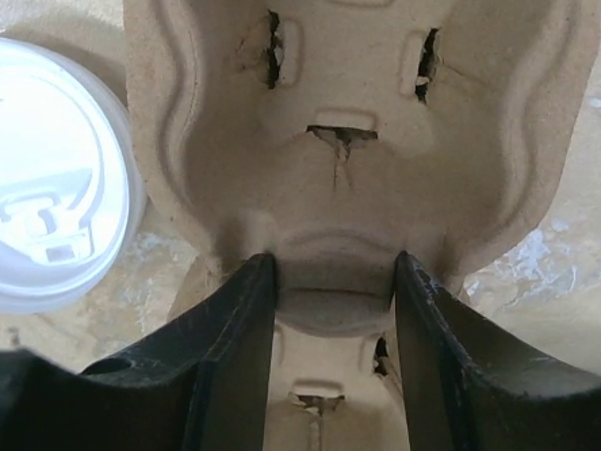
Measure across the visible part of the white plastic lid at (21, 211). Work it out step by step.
Actual size ≈ 9.5 cm
Edges: (21, 42), (21, 312)
Size in pixels = 312 − 42 = 270 px
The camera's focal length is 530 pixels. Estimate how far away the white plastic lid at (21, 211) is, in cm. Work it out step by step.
Depth = focal length × actual size / size in pixels = 530 × 9.5 / 270 = 18.6 cm
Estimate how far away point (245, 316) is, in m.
0.097
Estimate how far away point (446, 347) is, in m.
0.082
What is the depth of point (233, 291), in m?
0.112
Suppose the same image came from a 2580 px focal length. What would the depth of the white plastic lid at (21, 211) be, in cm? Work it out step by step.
Depth = focal length × actual size / size in pixels = 2580 × 9.5 / 270 = 90.8 cm
